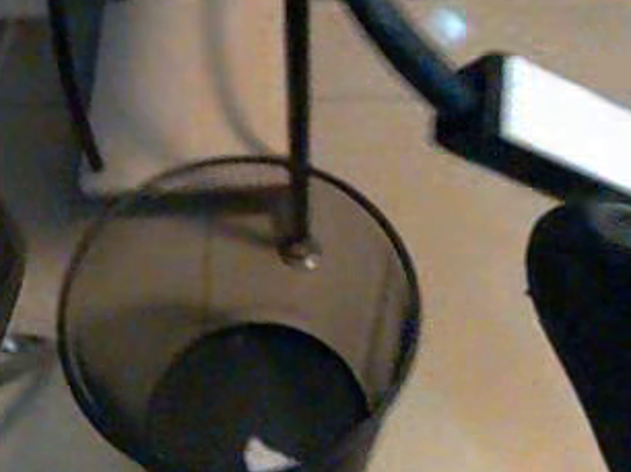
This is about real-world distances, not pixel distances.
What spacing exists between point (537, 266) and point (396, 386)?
0.51 metres

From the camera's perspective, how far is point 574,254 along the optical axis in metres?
0.10

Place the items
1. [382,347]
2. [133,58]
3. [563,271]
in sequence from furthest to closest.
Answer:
[133,58] > [382,347] > [563,271]

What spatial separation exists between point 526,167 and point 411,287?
46.6 cm

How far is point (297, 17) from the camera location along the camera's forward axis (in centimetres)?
64.8

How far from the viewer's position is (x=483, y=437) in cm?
79.1

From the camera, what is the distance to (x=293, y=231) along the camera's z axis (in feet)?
2.44

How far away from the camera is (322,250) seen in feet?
2.46

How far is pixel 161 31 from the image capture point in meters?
0.91

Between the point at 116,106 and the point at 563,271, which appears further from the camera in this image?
the point at 116,106

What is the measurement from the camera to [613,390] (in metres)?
0.09

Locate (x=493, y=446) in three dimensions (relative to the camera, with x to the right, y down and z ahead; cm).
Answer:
(15.6, 18.6, 78.8)

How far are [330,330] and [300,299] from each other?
4.0cm

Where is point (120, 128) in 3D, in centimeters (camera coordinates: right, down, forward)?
(-20.5, -11.2, 84.7)

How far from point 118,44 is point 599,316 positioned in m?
0.87

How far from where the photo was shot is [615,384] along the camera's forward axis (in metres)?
0.09

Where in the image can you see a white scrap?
[264, 456]
